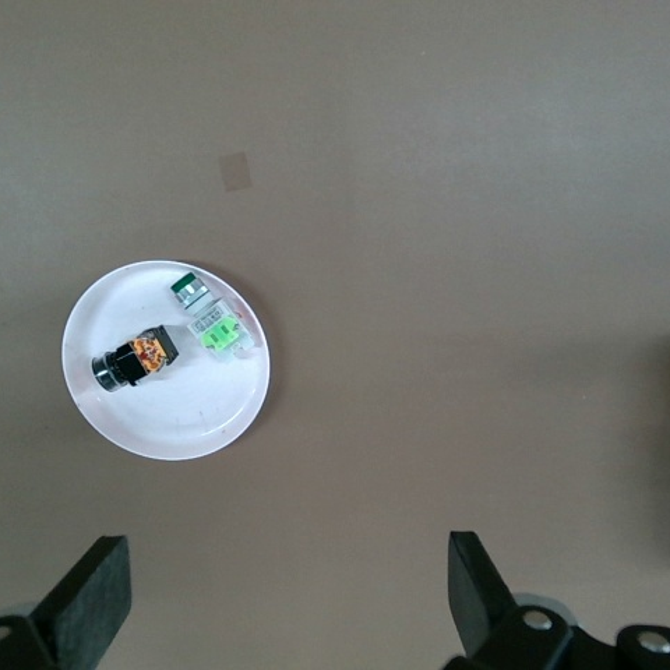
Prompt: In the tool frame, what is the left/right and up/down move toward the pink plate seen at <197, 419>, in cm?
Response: The alignment correction needed for the pink plate seen at <197, 419> in the gripper frame is 11.2 centimeters to the left and 4.2 centimeters down.

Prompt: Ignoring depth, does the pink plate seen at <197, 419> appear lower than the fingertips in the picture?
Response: No.

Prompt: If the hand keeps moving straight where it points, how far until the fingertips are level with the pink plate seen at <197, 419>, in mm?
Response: The remaining forward travel before the fingers are even with the pink plate seen at <197, 419> is 344 millimeters.

